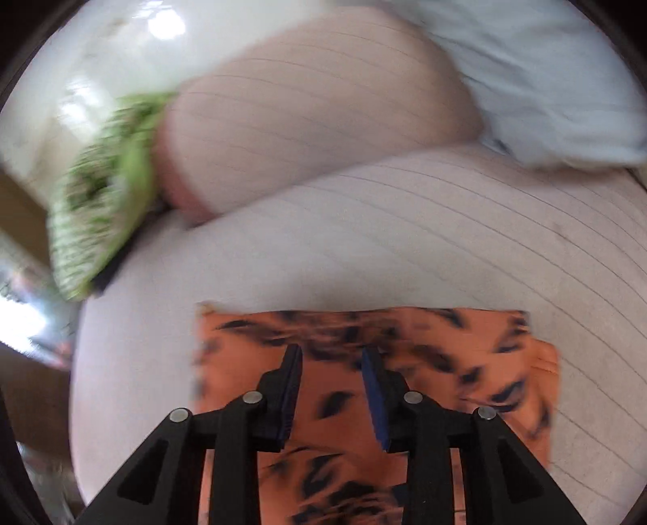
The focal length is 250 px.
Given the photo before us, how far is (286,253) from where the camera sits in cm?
26.9

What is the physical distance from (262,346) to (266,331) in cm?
1.1

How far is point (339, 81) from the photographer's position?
0.782 feet

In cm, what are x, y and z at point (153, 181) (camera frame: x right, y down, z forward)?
(-30.6, -18.0, 33.1)

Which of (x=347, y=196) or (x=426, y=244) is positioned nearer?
(x=426, y=244)

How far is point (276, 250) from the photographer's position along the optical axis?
0.910 ft

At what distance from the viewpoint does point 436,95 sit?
0.757 ft

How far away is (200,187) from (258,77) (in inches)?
8.14

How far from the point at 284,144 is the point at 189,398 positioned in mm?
348

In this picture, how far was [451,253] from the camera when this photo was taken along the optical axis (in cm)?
19.5

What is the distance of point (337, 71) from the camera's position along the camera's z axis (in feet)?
0.754

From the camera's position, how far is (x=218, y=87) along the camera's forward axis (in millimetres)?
263

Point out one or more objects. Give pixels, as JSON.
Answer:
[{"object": "pale blue pillow", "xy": [546, 81]}]

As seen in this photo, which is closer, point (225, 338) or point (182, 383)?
point (225, 338)

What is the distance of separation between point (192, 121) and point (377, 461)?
46.3cm

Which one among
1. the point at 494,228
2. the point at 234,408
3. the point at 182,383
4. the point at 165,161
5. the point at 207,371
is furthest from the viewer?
the point at 165,161

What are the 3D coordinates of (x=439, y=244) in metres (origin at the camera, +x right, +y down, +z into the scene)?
(0.100, -0.035, 0.204)

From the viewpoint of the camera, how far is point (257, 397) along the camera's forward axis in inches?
3.04
